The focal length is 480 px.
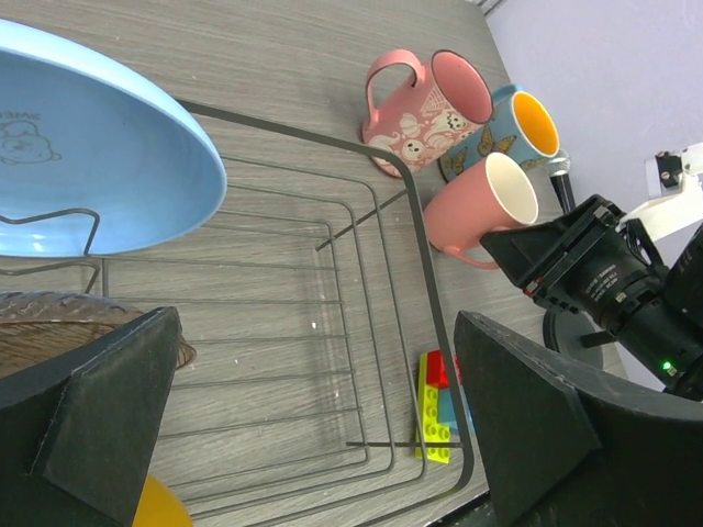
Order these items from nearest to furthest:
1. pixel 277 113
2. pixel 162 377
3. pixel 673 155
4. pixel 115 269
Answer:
pixel 162 377 < pixel 115 269 < pixel 673 155 < pixel 277 113

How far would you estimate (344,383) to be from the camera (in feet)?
1.36

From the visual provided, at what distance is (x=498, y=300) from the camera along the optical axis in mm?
586

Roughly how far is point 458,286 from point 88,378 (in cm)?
49.5

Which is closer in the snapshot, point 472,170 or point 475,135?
point 472,170

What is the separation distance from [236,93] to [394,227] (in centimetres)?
21.3

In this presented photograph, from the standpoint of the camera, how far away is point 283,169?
0.46m

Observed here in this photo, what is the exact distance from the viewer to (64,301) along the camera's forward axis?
0.588 ft

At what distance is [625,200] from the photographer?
2.434ft

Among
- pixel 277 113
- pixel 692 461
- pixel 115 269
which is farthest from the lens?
pixel 277 113

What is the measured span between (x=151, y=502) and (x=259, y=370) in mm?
153

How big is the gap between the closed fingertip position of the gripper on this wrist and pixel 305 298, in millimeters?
274

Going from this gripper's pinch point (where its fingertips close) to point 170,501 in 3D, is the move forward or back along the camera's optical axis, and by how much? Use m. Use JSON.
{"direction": "forward", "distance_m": 0.085}

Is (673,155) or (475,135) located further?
(475,135)

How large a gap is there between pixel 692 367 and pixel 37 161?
0.42 meters

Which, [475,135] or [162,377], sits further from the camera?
[475,135]

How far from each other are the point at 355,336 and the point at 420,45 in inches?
18.42

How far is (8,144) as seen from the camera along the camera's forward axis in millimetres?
222

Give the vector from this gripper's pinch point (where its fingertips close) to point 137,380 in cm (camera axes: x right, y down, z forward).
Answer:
(-4.0, 1.0, -3.6)

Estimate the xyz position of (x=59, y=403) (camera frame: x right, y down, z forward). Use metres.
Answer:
(-0.051, 0.024, 0.079)

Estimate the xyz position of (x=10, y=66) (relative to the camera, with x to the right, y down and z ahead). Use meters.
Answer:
(-0.136, -0.078, 0.179)

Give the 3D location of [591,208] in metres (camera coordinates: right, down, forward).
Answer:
(0.193, -0.045, 0.394)

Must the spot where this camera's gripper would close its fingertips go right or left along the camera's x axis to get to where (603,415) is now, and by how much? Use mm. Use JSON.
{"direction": "right", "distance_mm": 50}

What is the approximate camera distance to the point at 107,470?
9.6 centimetres

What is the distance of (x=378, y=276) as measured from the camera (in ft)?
1.58

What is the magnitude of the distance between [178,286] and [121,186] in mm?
104

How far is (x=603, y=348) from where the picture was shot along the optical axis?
2.263 feet
